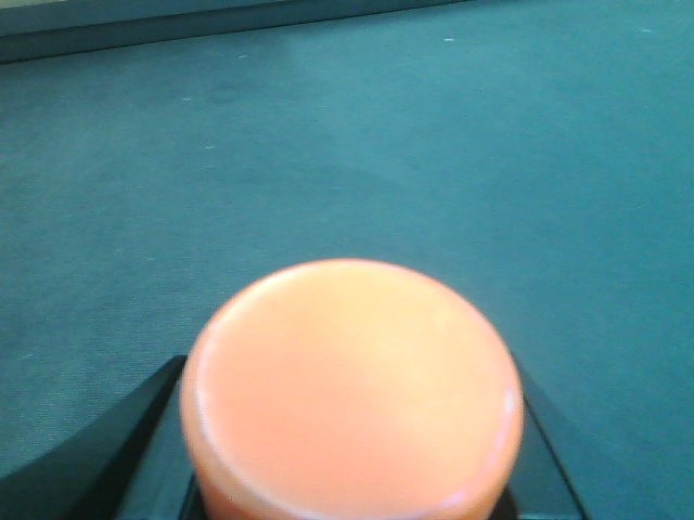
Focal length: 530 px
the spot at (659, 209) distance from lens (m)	0.550
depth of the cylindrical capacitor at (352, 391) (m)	0.078
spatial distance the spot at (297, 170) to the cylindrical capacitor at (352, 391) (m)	0.547
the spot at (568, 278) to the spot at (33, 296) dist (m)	0.492
